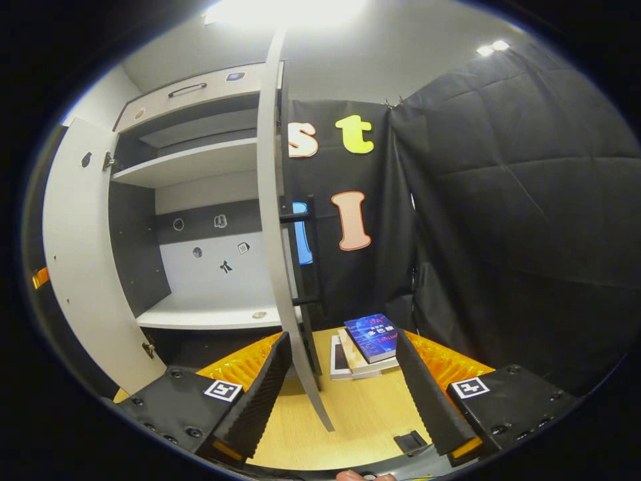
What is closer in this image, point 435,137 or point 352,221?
point 435,137

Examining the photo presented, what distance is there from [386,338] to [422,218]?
24.92 inches

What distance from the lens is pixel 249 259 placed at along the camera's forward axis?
26.47 inches

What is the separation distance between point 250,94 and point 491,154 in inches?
27.94

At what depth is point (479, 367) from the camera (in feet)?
0.225

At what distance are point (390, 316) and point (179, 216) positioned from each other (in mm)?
1128

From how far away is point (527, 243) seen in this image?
40.7cm

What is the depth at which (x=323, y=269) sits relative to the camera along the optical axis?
3.273 feet

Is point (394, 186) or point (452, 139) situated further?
point (394, 186)

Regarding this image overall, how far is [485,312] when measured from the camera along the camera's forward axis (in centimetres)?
59.8

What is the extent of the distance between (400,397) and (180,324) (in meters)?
0.658

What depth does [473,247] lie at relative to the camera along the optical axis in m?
0.650

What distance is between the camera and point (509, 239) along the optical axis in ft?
1.548

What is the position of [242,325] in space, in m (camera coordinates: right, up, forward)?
(-0.185, -0.220, 0.439)

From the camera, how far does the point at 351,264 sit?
1025 mm

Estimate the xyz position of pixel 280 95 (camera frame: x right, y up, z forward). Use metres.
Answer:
(-0.099, 0.363, 0.369)

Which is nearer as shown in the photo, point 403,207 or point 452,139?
point 452,139
